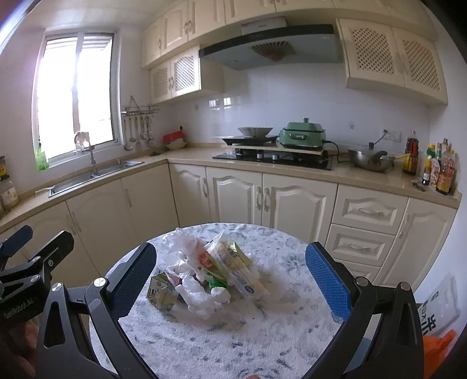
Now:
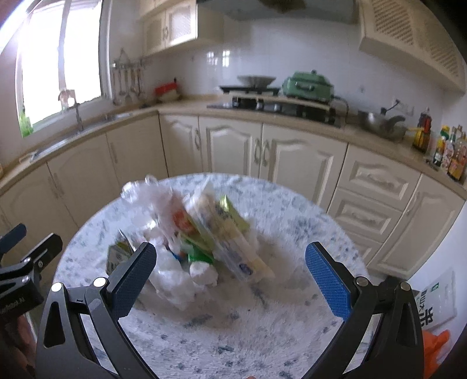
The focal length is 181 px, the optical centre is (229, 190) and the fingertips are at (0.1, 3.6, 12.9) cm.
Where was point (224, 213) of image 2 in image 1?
[234, 254]
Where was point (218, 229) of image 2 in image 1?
[230, 264]
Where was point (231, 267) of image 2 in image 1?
[240, 288]
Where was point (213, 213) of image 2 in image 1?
[227, 254]
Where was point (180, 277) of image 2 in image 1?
[205, 296]
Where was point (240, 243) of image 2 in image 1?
[245, 272]
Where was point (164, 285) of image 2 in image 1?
[194, 301]
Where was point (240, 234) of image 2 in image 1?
[245, 267]
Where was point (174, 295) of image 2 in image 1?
[202, 307]
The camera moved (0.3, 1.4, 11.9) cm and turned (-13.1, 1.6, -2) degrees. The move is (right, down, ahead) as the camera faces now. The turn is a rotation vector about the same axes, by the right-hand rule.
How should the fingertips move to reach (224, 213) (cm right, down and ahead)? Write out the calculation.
Match in image 1: (234, 254)
Lens distortion: small
Without the rotation = (234, 254) rotated by (13.1, -1.6, 2) degrees = (227, 210)
Parallax in x = 227 - 224 = 3 px, too small to triangulate
Depth ≈ 21.3 cm
Right of the camera = (x - centre x) · depth / focal length = (224 - 229) · 21.3 / 181 = -0.6 cm
Down from the camera = (y - centre y) · depth / focal length = (213 - 190) · 21.3 / 181 = 2.7 cm
From the fingertips = (right, down, depth) - fingertips = (-0.6, 2.7, 21.3) - (0.1, 3.6, 12.9) = (-0.7, -0.9, 8.4) cm
Between the fingers? no
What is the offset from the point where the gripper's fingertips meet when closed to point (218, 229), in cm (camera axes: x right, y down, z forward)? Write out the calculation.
Match in image 1: (230, 264)
Lens distortion: too large to triangulate
Depth ≈ 20.5 cm
Right of the camera = (x - centre x) · depth / focal length = (218 - 229) · 20.5 / 181 = -1.2 cm
Down from the camera = (y - centre y) · depth / focal length = (229 - 190) · 20.5 / 181 = 4.4 cm
From the fingertips = (right, down, depth) - fingertips = (-1.2, 4.4, 20.5) - (0.1, 3.6, 12.9) = (-1.3, 0.8, 7.6) cm
Between the fingers? no
